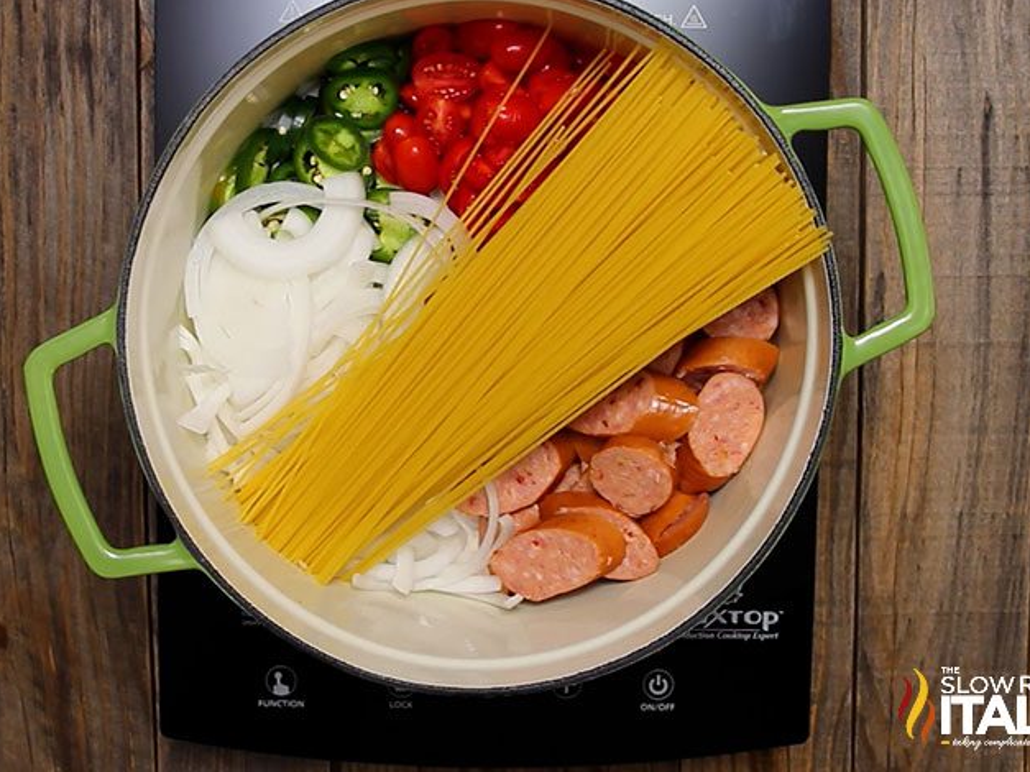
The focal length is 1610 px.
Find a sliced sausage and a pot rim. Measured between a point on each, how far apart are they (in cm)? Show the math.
Sliced sausage: at (559, 556), depth ≈ 64.8 cm
Pot rim: at (661, 32), depth ≈ 59.2 cm
Gap across the image ≈ 20.2 cm
Depth gap = 64.8 - 59.2 = 5.6 cm
Total distance = √(gap across the image² + depth gap²) = √(20.2² + 5.6²) = 21.0 cm
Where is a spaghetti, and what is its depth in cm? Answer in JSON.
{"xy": [533, 311], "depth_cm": 63.4}
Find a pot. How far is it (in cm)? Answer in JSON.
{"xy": [452, 621], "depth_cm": 64.9}
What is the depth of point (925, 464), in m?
0.72
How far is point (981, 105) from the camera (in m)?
0.72
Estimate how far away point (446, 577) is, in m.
0.67
